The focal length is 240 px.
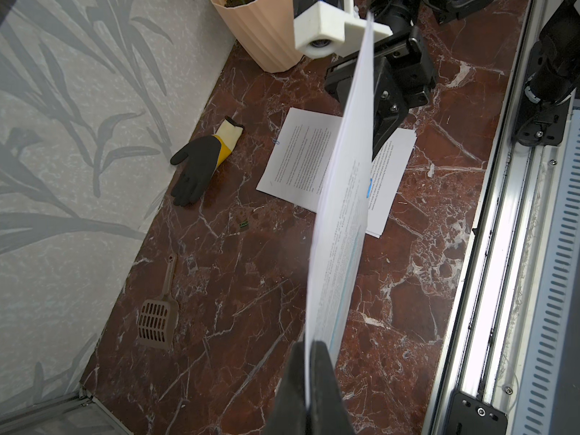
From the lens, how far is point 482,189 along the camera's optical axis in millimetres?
413

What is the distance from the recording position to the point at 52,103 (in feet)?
1.576

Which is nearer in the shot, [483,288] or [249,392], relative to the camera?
[483,288]

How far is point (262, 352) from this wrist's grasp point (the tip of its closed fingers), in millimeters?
441

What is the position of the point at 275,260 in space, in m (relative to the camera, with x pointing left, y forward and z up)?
(0.029, 0.523, -0.085)

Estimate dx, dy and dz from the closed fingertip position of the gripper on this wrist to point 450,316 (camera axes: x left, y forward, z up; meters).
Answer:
(-0.259, 0.290, -0.105)

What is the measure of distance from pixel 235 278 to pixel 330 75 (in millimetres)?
423

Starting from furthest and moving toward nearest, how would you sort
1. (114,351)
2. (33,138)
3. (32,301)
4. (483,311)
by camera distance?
(114,351)
(32,301)
(33,138)
(483,311)

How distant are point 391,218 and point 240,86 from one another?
0.533 meters

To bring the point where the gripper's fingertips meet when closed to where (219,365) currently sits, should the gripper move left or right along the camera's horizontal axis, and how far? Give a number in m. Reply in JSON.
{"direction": "left", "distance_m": 0.148}

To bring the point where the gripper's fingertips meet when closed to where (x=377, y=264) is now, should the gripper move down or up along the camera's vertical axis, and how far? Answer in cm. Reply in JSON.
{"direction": "down", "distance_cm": 3.2}

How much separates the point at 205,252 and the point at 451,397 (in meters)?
0.535

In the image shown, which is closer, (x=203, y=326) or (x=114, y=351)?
(x=203, y=326)

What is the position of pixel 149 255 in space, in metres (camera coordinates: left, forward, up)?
(0.352, 0.652, -0.090)

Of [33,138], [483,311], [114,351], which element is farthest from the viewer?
[114,351]

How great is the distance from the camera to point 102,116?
1.803ft

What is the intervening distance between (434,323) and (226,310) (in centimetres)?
40.3

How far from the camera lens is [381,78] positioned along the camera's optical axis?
21.2cm

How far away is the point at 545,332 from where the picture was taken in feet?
1.095

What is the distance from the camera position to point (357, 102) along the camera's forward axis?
8.6cm

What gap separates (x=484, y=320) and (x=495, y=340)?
2.8cm

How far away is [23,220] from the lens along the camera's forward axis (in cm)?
49.1

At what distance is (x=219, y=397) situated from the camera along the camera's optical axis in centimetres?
49.4

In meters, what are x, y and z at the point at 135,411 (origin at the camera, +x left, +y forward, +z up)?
(0.328, 0.554, -0.389)

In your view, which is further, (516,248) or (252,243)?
(252,243)

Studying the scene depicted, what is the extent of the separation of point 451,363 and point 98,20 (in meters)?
0.860

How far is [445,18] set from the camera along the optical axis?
0.823 feet
